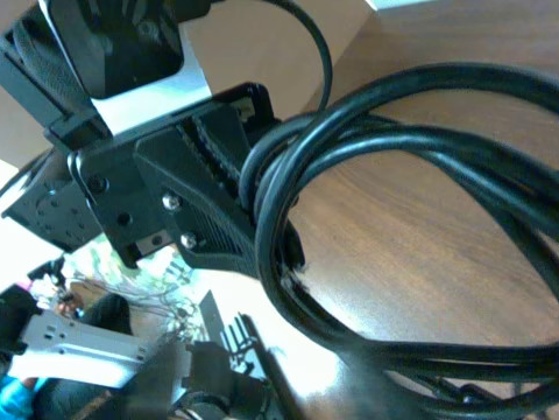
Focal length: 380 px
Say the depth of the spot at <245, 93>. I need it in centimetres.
around 19 centimetres
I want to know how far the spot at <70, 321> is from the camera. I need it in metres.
around 0.44 metres
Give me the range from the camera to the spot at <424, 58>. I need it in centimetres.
around 72 centimetres
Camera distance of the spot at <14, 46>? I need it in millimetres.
around 195 millimetres
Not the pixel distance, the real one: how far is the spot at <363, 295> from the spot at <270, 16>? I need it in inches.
around 27 inches
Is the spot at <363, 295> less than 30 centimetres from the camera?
no
